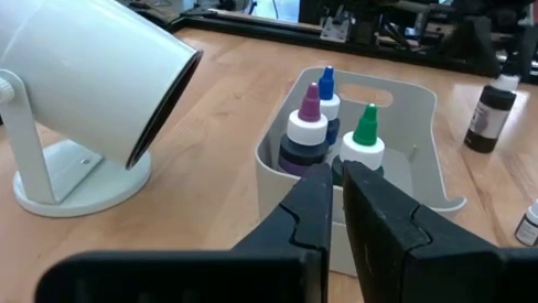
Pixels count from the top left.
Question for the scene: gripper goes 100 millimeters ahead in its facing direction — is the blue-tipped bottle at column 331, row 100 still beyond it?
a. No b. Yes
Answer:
b
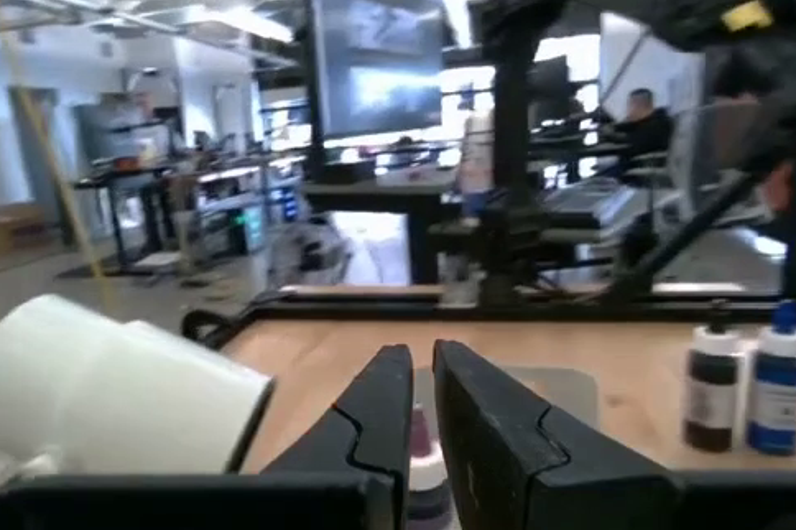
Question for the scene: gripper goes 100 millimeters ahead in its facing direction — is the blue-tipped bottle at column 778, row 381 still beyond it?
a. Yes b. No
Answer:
a
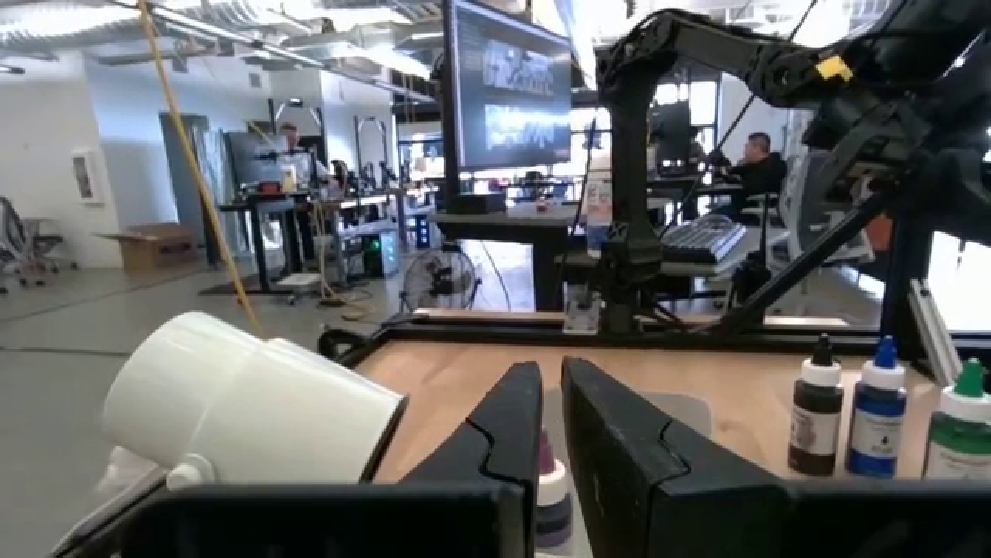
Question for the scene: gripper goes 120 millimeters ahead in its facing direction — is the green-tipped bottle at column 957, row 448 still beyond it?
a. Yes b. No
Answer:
a
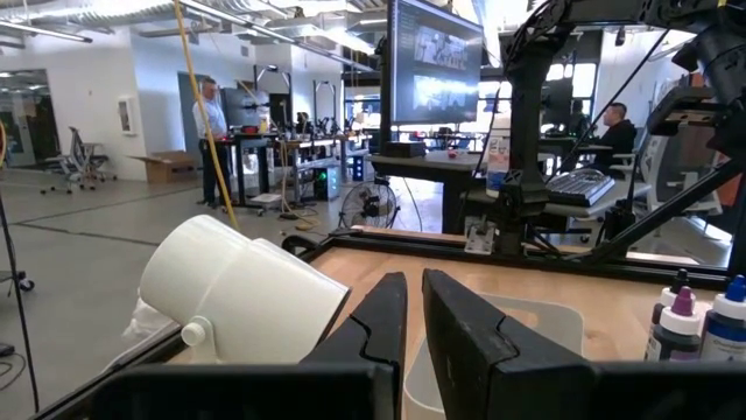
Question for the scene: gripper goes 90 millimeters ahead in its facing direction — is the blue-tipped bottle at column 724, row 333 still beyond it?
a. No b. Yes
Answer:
b
